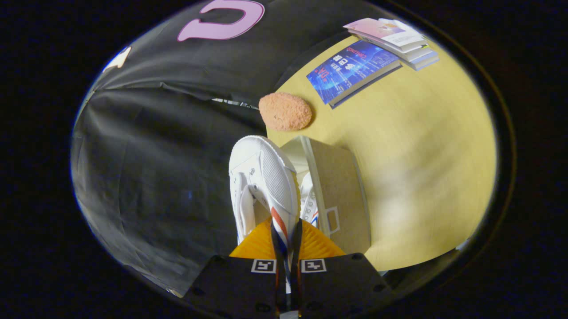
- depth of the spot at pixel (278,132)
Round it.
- 53 cm
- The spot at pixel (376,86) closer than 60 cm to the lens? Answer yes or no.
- Yes
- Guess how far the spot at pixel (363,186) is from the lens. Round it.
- 29 cm
